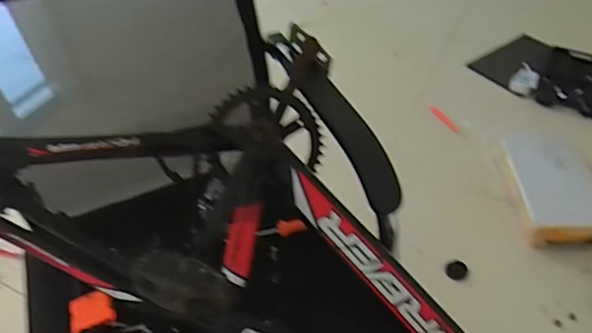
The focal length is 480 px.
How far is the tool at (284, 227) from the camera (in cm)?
74.0
